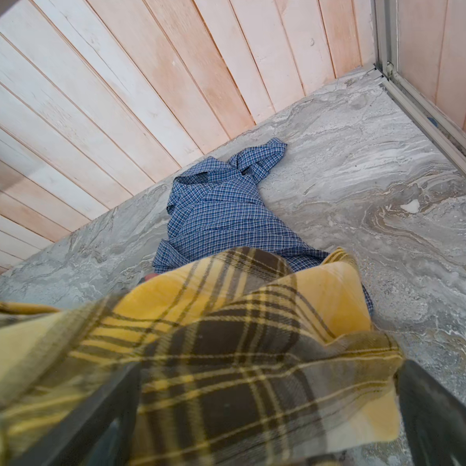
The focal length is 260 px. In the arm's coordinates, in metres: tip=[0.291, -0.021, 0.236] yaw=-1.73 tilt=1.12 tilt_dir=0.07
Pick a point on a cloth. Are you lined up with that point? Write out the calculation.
Cloth: at (222, 217)
Where the gripper would land if it went straight down: (360, 403)
Offset right in the image ~ -0.145 m
Offset up in the image ~ 0.217 m
Image right, in the arm's axes = (cos(yaw), sin(yaw)) = (cos(-1.73), sin(-1.73)) = (-0.159, -0.987)
Image up, in the arm's axes = (-sin(yaw), cos(yaw)) = (0.987, -0.159)
Move = offset right * image right + offset up * image up = -0.145 * (-0.159, -0.987) + 0.217 * (0.987, -0.159) = (0.237, 0.109) m
New position = tip + move = (0.291, -0.021) + (0.237, 0.109) = (0.528, 0.088) m
Distance to move = sqrt(0.237**2 + 0.109**2) = 0.261 m
Lined up (within 0.02 m)? 0.261 >= 0.02, so no
